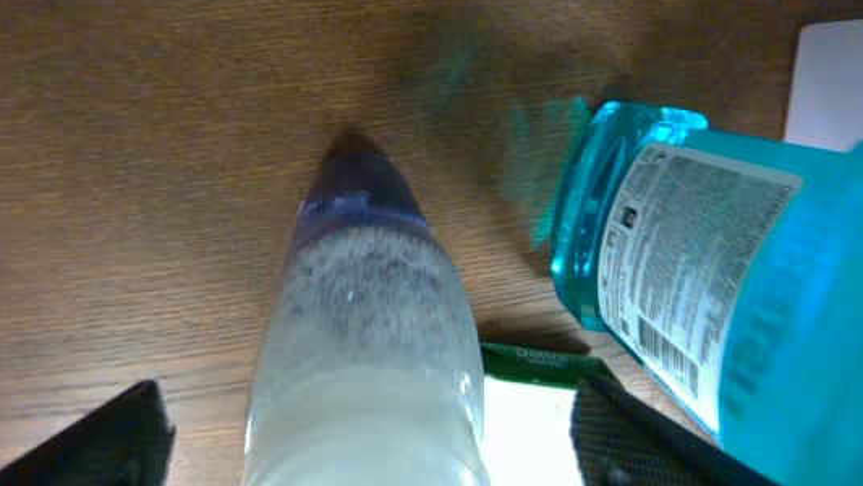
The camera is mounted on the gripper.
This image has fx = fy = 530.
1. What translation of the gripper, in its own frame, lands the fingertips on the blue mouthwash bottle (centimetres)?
right: 7.9 centimetres; up: 1.7 centimetres; forward: 3.4 centimetres
